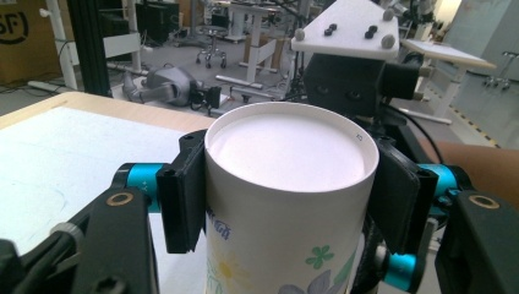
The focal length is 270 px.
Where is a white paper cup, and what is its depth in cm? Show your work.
Location: (293, 156)
Edges: (207, 198), (367, 198)
Size in the image = 367 − 207 = 160 px
True size ≈ 4.6 cm
Distance = focal length × true size ÷ size in the image = 270 × 4.6 ÷ 160 = 7.8 cm
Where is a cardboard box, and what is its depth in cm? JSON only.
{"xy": [29, 63], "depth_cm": 199.7}
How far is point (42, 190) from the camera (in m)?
0.310
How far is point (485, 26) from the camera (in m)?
3.610
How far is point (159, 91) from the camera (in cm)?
180.8
